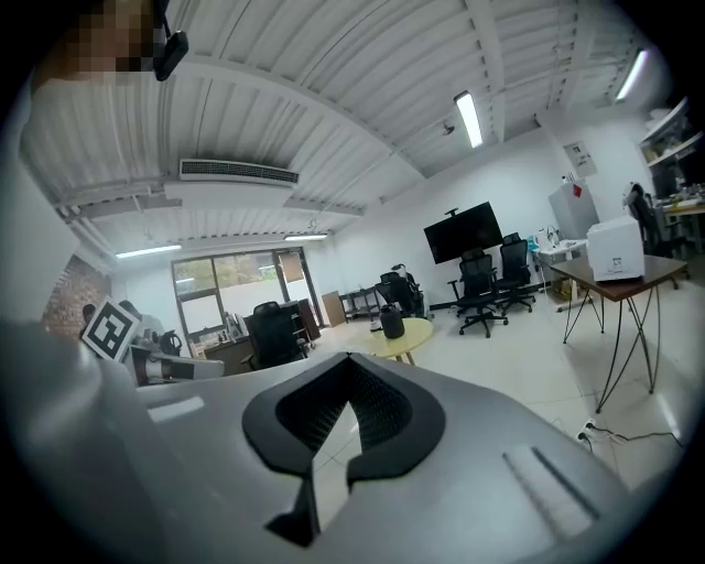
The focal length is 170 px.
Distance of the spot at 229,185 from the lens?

Around 1.54 m.

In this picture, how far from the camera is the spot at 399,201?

About 3.60 m.

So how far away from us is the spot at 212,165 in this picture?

Roughly 1.22 m from the viewpoint.

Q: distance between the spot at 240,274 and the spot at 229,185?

About 2.81 m, straight-line.

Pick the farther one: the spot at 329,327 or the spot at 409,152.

The spot at 329,327, it's more distant.

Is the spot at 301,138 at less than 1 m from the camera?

no

